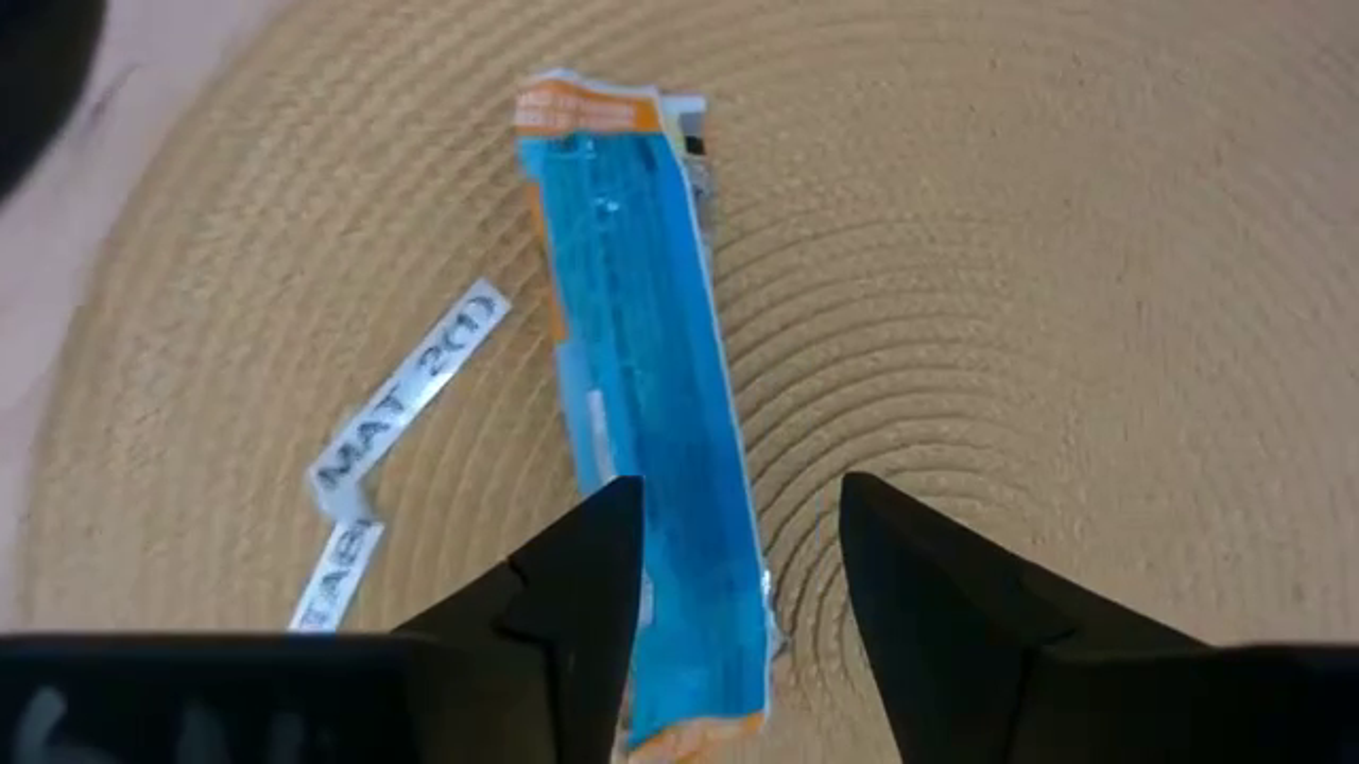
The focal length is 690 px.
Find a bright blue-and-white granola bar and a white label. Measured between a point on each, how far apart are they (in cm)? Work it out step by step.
Bright blue-and-white granola bar: pixel (640, 319), depth ≈ 12.7 cm
White label: pixel (415, 393), depth ≈ 14.3 cm
Offset in the image plane ≈ 5.0 cm
Depth offset = 14.3 - 12.7 = 1.6 cm
Straight-line distance = sqrt(offset in the image plane^2 + depth offset^2) = sqrt(5.0^2 + 1.6^2) = 5.2 cm
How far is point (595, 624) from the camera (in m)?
0.072
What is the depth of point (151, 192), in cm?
14.1
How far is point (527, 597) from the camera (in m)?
0.066
